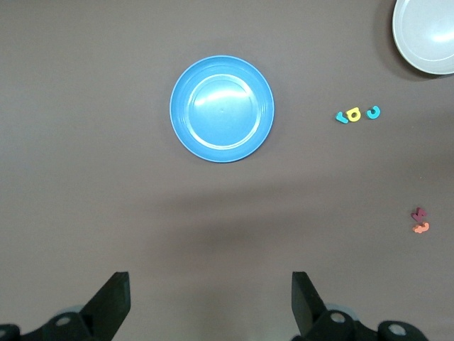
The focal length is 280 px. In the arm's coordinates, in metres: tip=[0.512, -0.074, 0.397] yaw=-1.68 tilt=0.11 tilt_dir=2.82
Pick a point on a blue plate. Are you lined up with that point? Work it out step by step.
Blue plate: pixel (221, 99)
Where the gripper would land: (228, 165)
Error right in the image ≈ -0.011 m
Error up in the image ≈ 0.131 m
Image right, in the arm's axes = (cos(yaw), sin(yaw)) = (cos(-1.68), sin(-1.68)) = (-0.109, -0.994)
Image up, in the arm's axes = (-sin(yaw), cos(yaw)) = (0.994, -0.109)
Move = error right · image right + error up · image up = -0.011 · (-0.109, -0.994) + 0.131 · (0.994, -0.109) = (0.131, -0.003) m
Goal = tip + move = (0.512, -0.074) + (0.131, -0.003) = (0.643, -0.077) m
Distance to move = √(0.131² + (-0.003)²) = 0.131 m
Lined up (within 0.02 m)? 0.131 ≥ 0.02, so no
